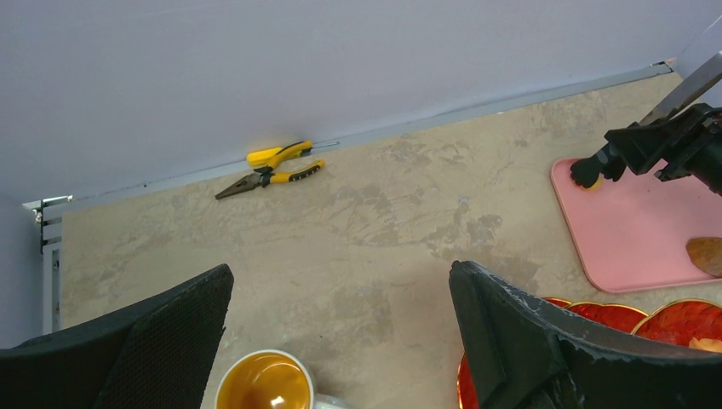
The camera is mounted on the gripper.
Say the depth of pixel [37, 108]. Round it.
Roughly 39cm.
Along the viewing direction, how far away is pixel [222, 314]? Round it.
Roughly 14cm.
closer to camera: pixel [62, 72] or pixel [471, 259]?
Pixel [62, 72].
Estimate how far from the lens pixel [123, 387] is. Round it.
Roughly 8cm.
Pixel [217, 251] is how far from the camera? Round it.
Roughly 49cm.
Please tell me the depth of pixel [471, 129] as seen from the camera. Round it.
Roughly 62cm.
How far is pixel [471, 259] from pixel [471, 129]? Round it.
Roughly 23cm.
